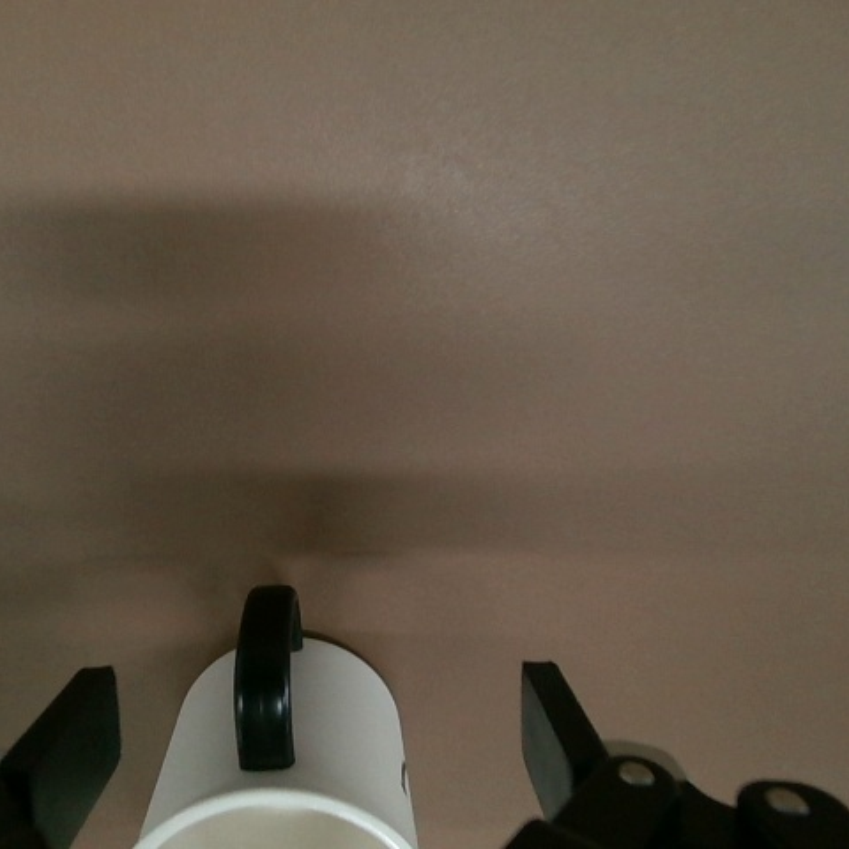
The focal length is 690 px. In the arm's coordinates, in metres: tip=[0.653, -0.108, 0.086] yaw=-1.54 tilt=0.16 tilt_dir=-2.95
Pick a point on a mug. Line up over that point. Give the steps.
Mug: at (282, 752)
Spot straight below the gripper: (326, 523)
Error right in the picture ≈ -0.013 m
Error up in the picture ≈ -0.041 m
Picture right, in the arm's axes = (cos(yaw), sin(yaw)) = (cos(-1.54), sin(-1.54)) = (0.031, -1.000)
Picture up, in the arm's axes = (-sin(yaw), cos(yaw)) = (1.000, 0.031)
Move = error right × picture right + error up × picture up = -0.013 × (0.031, -1.000) + (-0.041) × (1.000, 0.031) = (-0.041, 0.012) m
New position = tip + move = (0.653, -0.108) + (-0.041, 0.012) = (0.612, -0.096) m
Length of the move = √((-0.041)² + 0.012²) = 0.043 m
Lined up to begin with (within 0.02 m)? 0.043 ≥ 0.02, so no
